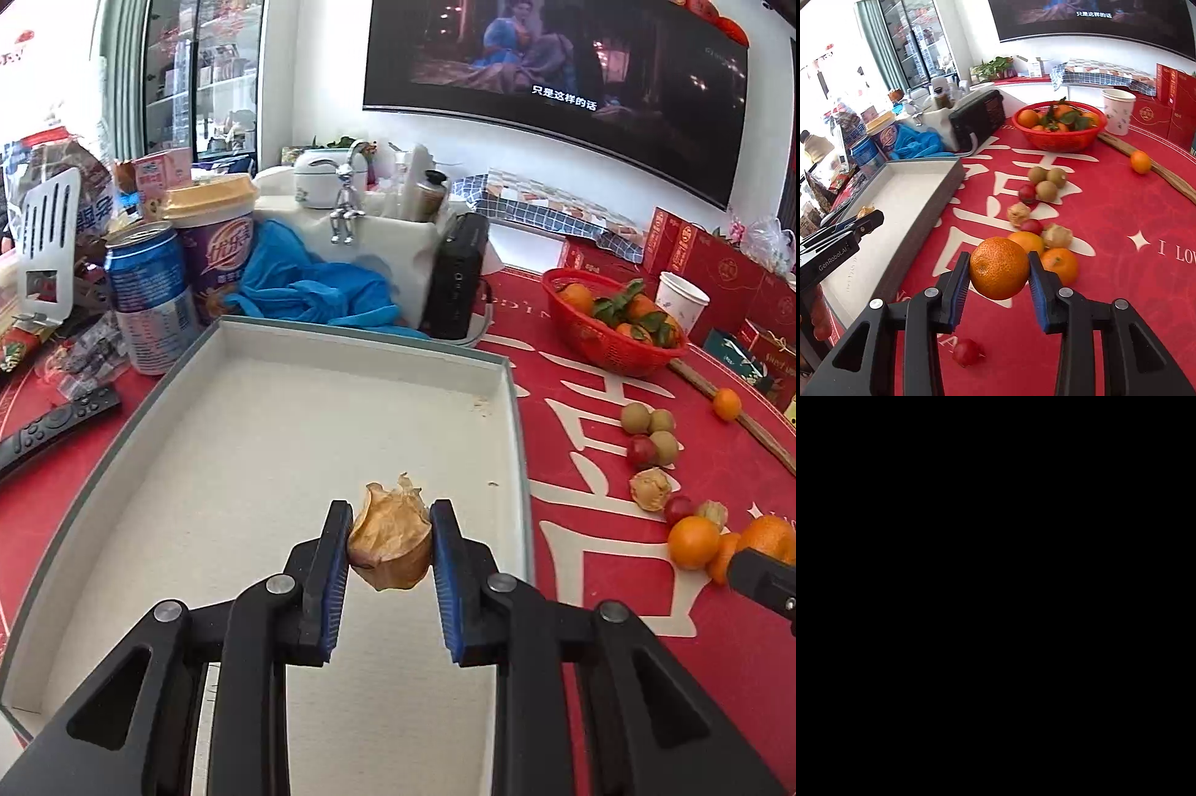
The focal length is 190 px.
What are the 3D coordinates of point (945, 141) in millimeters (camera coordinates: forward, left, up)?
(355, 103, 112)

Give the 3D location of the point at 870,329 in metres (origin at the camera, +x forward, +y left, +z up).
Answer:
(0.044, 0.048, -0.048)

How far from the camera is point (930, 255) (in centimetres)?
20.8

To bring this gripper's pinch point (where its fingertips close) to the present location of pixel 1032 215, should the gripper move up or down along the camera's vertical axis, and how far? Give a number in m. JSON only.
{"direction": "up", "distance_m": 0.023}

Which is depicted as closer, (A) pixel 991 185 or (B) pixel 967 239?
(B) pixel 967 239

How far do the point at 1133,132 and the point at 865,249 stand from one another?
1.802 ft

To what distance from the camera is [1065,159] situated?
0.919 ft

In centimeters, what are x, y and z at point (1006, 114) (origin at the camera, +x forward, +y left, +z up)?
(44.4, -2.2, 21.2)

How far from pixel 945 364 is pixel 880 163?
1.344 feet

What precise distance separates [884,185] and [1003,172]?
260 mm

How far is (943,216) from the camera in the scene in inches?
9.86

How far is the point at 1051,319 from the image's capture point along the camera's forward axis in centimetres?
6.0

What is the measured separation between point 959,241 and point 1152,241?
22.5cm

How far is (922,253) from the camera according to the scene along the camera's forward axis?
0.213 meters

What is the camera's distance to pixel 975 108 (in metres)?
0.329

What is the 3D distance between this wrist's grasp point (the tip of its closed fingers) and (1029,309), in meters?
0.062

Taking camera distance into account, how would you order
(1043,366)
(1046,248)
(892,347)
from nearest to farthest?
(892,347) → (1043,366) → (1046,248)

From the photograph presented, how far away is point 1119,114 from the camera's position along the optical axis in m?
0.271

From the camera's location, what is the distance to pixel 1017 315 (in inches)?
5.55

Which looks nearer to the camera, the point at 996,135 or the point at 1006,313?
the point at 1006,313

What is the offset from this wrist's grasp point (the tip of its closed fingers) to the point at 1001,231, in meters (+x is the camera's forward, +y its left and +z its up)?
(0.085, -0.002, 0.005)

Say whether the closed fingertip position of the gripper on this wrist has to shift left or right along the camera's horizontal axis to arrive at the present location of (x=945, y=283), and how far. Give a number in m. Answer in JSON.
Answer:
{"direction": "left", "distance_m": 0.027}

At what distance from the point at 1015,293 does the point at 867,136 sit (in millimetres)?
431

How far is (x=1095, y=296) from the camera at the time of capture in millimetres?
135

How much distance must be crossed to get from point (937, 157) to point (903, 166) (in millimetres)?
103

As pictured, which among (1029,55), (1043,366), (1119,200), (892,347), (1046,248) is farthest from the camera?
(1029,55)

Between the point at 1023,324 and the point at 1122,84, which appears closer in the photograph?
the point at 1023,324
